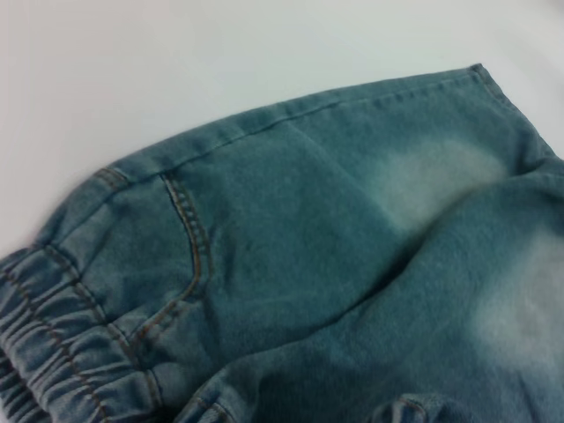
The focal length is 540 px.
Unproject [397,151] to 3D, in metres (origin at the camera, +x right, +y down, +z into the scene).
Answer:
(0.087, -0.045, 0.384)

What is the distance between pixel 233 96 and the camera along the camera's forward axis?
347 mm

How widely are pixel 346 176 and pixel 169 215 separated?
125 mm

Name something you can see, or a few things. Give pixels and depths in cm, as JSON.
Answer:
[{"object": "waistband", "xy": [53, 335], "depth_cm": 21.9}]

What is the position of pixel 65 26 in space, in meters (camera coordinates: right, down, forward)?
(-0.125, -0.111, 0.321)

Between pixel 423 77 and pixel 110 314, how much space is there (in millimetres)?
335

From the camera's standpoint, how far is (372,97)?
0.407m

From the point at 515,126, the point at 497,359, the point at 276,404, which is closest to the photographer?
the point at 276,404

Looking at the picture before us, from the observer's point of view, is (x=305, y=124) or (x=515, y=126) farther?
(x=515, y=126)

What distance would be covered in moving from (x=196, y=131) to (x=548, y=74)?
42.2 centimetres

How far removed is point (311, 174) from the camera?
334 mm

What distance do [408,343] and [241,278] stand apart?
9.5 cm

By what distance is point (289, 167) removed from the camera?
12.97 inches

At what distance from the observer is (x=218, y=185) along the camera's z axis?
11.76 inches

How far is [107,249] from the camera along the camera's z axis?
0.819ft

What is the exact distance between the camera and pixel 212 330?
24.9cm

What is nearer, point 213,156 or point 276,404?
point 276,404

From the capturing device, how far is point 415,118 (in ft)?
1.363
